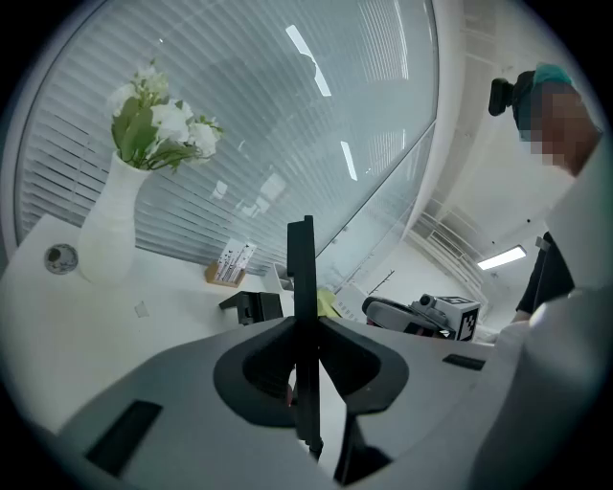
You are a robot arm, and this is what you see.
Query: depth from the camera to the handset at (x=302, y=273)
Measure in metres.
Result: about 0.105 metres
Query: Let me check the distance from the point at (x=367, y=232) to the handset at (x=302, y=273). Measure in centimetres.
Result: about 115.6 centimetres
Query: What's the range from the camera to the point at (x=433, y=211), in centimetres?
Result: about 250.6 centimetres
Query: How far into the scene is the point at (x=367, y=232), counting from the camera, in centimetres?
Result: about 113.1 centimetres
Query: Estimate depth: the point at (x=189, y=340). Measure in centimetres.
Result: about 19.2 centimetres
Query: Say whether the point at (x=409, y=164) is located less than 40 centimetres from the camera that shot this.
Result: no
